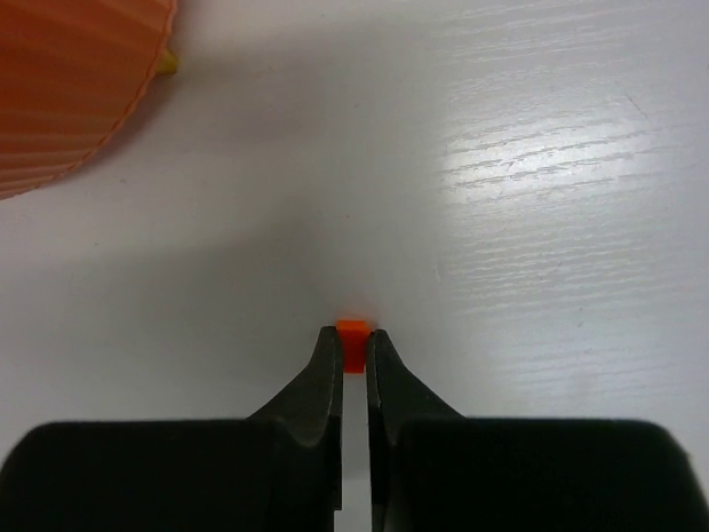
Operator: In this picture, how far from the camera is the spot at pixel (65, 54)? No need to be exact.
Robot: The depth is 9 cm.
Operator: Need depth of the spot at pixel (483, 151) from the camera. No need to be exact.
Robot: Depth: 13 cm.
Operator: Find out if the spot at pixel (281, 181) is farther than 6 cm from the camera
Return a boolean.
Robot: True
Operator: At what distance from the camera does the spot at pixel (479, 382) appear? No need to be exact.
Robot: The camera is 15 cm from the spot at pixel (479, 382).
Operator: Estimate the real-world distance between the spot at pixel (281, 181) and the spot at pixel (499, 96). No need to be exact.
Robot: About 7 cm apart.
